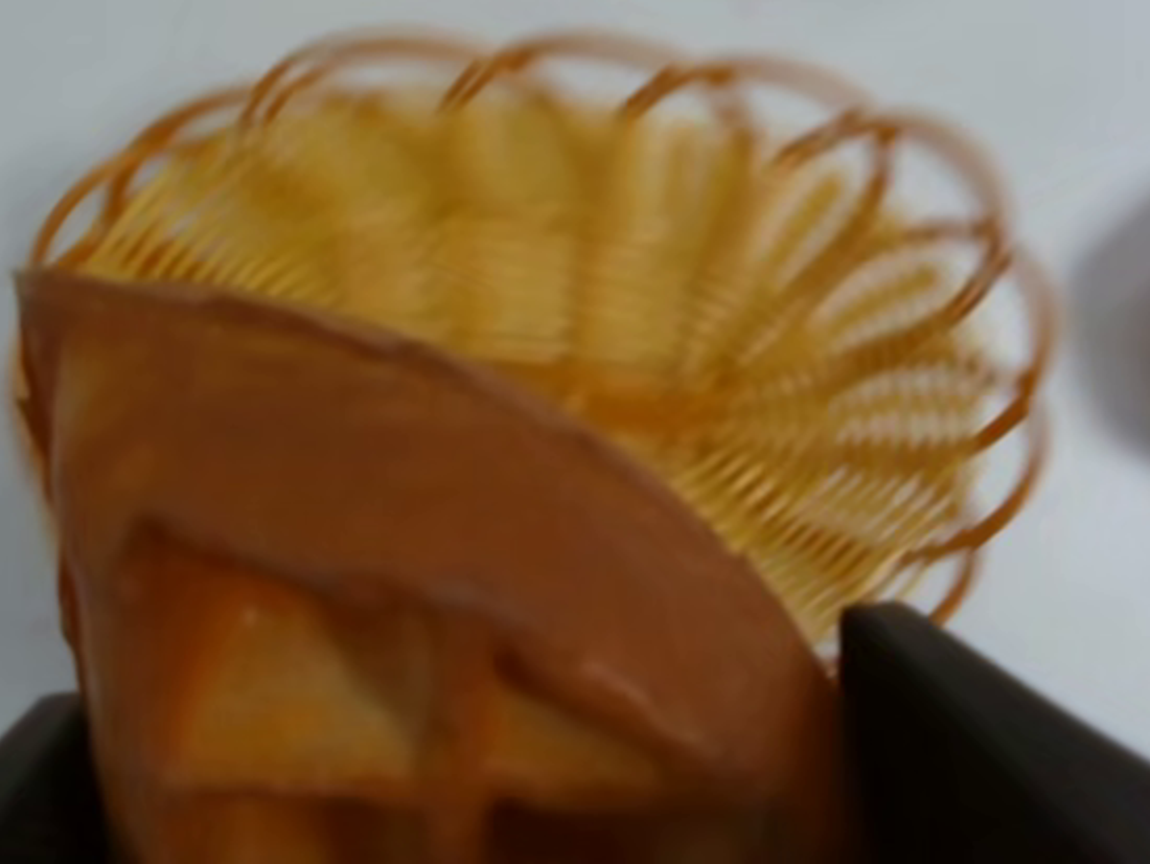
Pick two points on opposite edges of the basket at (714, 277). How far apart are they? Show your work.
Real span ≈ 16.8 cm
Opposite edges: (255, 83), (1039, 460)
Span in pixels = √((1039 - 255)² + (460 - 83)²) = 870 px
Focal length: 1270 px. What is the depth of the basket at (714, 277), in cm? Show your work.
Distance = focal length × real span / span in pixels = 1270 × 16.8 / 870 = 24.5 cm
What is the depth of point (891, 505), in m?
0.25
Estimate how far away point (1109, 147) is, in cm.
25.9
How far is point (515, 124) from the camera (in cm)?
24.1
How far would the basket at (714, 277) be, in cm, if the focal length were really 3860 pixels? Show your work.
Distance = focal length × real span / span in pixels = 3860 × 16.8 / 870 = 74.5 cm
